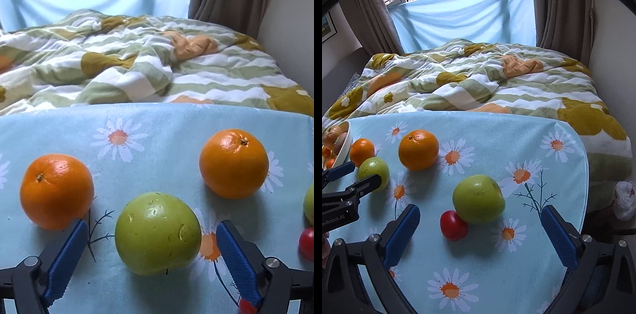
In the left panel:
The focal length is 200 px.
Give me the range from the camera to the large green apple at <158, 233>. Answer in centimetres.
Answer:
It's 10.1 centimetres away.
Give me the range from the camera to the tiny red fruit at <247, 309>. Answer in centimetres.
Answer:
It's 10.1 centimetres away.
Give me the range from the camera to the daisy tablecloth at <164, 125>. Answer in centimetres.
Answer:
It's 20.6 centimetres away.
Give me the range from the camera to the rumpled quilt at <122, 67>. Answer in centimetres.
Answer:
It's 46.9 centimetres away.
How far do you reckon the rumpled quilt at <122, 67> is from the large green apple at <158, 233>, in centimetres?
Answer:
Estimated: 47.8 centimetres.
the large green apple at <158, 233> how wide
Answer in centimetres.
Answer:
I'd put it at 5.1 centimetres.
